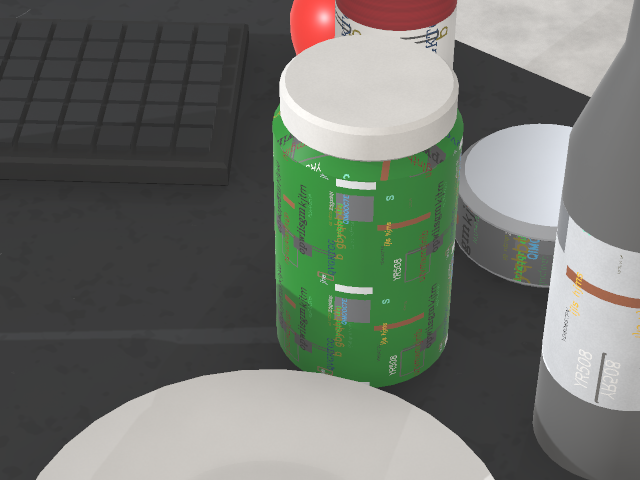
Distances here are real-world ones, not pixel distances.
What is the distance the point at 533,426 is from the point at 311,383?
9.0cm

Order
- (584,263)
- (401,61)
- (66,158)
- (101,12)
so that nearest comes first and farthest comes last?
(584,263), (401,61), (66,158), (101,12)

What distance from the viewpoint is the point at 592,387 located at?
560 mm

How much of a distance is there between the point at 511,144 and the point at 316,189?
16.7cm

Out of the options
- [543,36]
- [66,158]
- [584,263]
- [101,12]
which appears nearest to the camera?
[584,263]

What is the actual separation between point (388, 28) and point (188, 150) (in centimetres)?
12.7

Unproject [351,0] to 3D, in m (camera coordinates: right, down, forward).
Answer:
(0.014, -0.104, 0.660)

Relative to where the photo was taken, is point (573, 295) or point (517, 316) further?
point (517, 316)

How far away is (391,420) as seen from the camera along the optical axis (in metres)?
0.595

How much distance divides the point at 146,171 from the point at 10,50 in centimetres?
12.7

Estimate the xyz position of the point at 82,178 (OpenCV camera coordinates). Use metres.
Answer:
(-0.114, -0.030, 0.732)

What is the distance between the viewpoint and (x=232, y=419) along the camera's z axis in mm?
599

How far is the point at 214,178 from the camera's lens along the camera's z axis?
72.8 centimetres

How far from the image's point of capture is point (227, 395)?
1.988ft

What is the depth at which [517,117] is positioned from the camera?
779 millimetres

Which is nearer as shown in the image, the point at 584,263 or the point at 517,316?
the point at 584,263

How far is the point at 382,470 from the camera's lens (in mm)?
582

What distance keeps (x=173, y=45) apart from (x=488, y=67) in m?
0.168

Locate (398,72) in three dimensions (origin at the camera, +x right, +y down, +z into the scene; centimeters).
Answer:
(2.9, -6.3, 57.1)

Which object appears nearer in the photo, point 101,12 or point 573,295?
point 573,295

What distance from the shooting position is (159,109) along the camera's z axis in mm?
753

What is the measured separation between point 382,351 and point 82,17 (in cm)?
33.8

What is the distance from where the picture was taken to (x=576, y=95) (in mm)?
794
